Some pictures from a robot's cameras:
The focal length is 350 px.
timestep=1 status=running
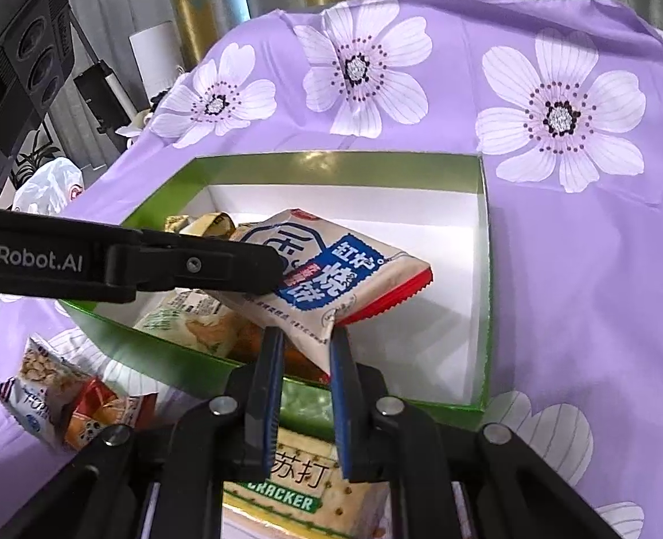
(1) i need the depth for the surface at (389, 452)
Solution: 0.072 metres
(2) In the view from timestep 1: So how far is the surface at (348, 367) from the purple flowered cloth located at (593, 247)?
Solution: 0.259 metres
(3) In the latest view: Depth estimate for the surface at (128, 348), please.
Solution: 0.189 metres
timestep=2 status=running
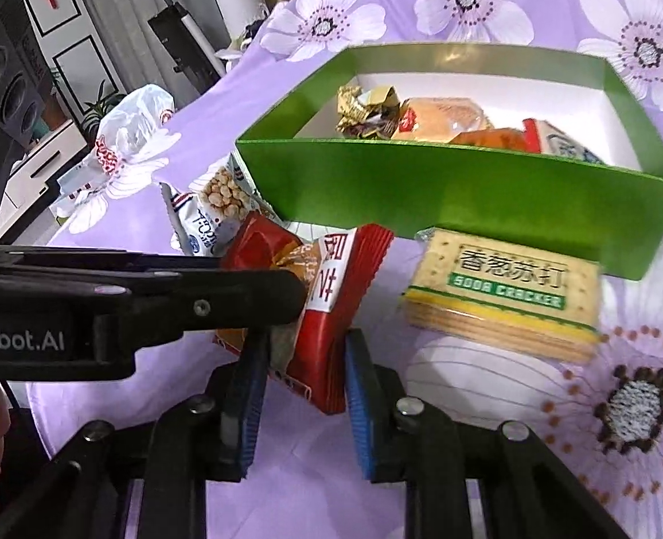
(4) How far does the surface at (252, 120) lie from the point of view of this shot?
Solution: 0.399 metres
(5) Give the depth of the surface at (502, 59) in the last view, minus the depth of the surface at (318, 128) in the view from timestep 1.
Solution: -0.285 metres
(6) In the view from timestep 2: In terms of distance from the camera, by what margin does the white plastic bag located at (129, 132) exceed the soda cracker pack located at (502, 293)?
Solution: 0.544 metres
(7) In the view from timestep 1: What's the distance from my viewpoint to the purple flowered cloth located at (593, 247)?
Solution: 0.235 metres
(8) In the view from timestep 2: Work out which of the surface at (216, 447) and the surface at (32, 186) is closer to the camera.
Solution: the surface at (216, 447)
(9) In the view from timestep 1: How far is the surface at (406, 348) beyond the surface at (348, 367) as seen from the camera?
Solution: 0.116 metres
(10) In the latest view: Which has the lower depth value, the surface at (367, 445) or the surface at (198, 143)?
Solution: the surface at (367, 445)
